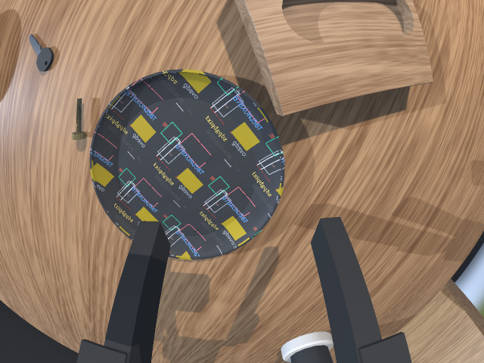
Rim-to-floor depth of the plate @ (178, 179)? ~0.4 in
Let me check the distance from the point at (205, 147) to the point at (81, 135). ~3.9 in
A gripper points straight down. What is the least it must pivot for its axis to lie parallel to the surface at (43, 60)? ~87 deg
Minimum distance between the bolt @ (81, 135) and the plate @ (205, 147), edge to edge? ~0.5 in
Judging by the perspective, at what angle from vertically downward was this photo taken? ~22 deg
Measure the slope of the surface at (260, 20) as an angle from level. ~0 deg
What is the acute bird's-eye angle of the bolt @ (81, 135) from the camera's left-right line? ~80 deg
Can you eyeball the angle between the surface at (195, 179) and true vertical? ~90 deg
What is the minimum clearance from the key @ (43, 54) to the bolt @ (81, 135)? ~2.0 in
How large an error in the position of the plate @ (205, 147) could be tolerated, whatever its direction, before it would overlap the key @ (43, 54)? ~3.3 in
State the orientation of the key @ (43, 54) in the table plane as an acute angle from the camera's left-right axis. ~52 deg
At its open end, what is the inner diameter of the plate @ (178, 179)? ~5.6 in
